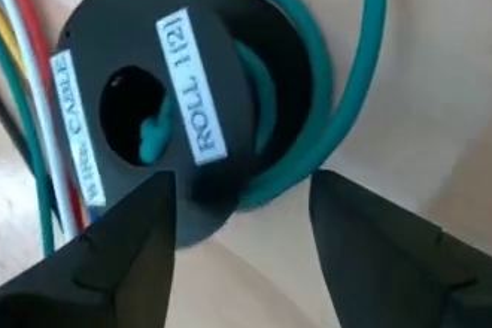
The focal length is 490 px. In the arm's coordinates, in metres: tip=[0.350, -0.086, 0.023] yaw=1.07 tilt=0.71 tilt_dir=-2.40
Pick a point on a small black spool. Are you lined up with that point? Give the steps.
Small black spool: pixel (172, 108)
Where the gripper would land, going straight down: (246, 186)
Gap right in the picture ≈ -0.019 m
Gap up in the picture ≈ 0.017 m
Picture right, in the arm's axes = (cos(yaw), sin(yaw)) = (cos(1.07), sin(1.07)) = (0.480, 0.877)
Picture up, in the arm's axes = (-sin(yaw), cos(yaw)) = (-0.877, 0.480)
Move = gap right · picture right + gap up · picture up = -0.019 · (0.480, 0.877) + 0.017 · (-0.877, 0.480) = (-0.024, -0.009) m
Goal = tip + move = (0.350, -0.086) + (-0.024, -0.009) = (0.326, -0.095) m
Distance to move = √((-0.024)² + (-0.009)²) = 0.026 m
Lined up (within 0.02 m)? 0.026 ≥ 0.02, so no
